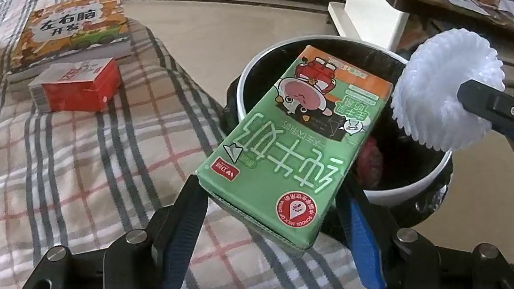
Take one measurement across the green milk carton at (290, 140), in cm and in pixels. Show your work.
Actual size ≈ 4.5 cm
Edge pixels: (245, 117), (348, 170)
Apparent size = √((348 − 245)² + (170 − 117)²) = 116 px
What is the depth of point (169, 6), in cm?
151.9
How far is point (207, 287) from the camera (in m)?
0.143
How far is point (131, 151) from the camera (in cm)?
20.2
